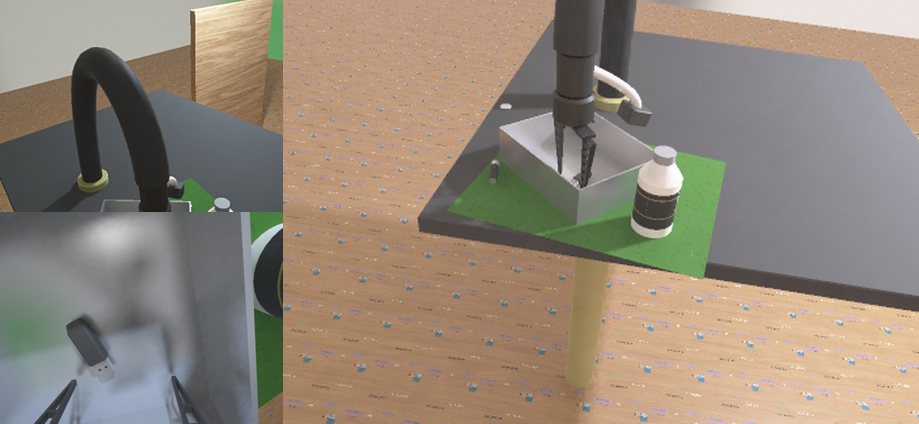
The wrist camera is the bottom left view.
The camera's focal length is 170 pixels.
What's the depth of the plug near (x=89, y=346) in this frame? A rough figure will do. Around 0.12 m.
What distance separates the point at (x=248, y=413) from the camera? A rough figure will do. Around 0.08 m.
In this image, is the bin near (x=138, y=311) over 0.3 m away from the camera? No.
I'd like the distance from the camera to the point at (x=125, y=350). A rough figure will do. Around 0.13 m.
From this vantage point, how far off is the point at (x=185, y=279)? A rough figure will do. Around 0.11 m.
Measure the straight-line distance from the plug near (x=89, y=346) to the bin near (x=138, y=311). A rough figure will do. Around 0.04 m.
